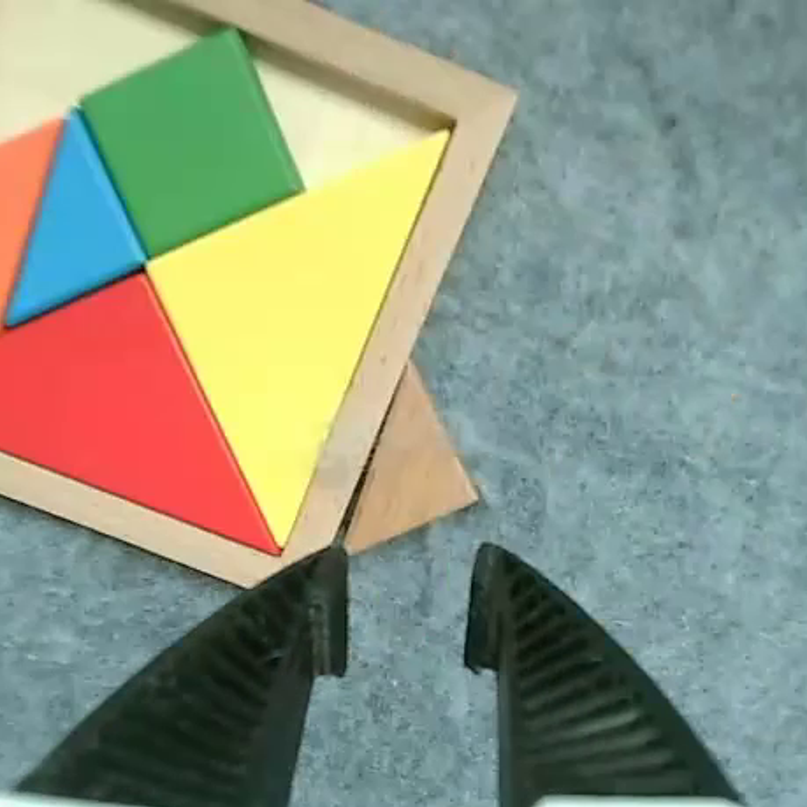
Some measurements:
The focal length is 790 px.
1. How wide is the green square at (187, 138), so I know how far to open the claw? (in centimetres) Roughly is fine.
4 centimetres
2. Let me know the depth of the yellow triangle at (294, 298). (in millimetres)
167 millimetres
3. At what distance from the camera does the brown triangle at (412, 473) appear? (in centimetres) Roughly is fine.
17 centimetres
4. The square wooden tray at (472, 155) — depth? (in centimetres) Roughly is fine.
16 centimetres
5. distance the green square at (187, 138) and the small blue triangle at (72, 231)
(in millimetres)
31 millimetres
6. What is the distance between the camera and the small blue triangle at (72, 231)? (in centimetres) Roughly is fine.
17 centimetres
